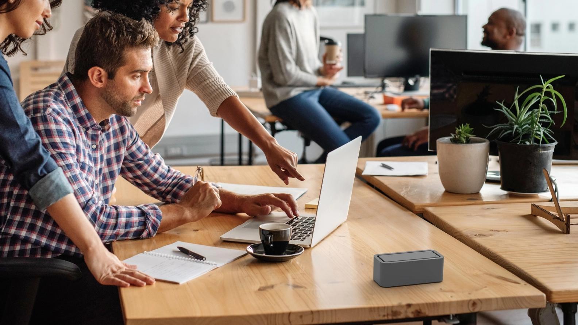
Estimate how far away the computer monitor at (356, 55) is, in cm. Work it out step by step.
Edge pixels: (355, 33), (355, 77)
True size ≈ 34.2 cm
Size in the image = 77 - 33 = 44 px
Focal length ≈ 620 px
Depth = focal length · true size / size in the image = 620 · 34.2 / 44 = 481.9 cm
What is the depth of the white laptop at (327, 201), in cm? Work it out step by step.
Edge pixels: (223, 240), (360, 136)
True size ≈ 40.6 cm
Size in the image = √((360 - 223)² + (240 - 136)²) = 172 px
Depth = focal length · true size / size in the image = 620 · 40.6 / 172 = 146.3 cm
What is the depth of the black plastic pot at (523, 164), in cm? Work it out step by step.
Edge pixels: (496, 143), (557, 143)
True size ≈ 17.3 cm
Size in the image = 557 - 496 = 61 px
Depth = focal length · true size / size in the image = 620 · 17.3 / 61 = 175.8 cm
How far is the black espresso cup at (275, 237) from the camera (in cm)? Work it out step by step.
Edge pixels: (275, 222), (275, 255)
True size ≈ 6.8 cm
Size in the image = 255 - 222 = 33 px
Depth = focal length · true size / size in the image = 620 · 6.8 / 33 = 127.8 cm
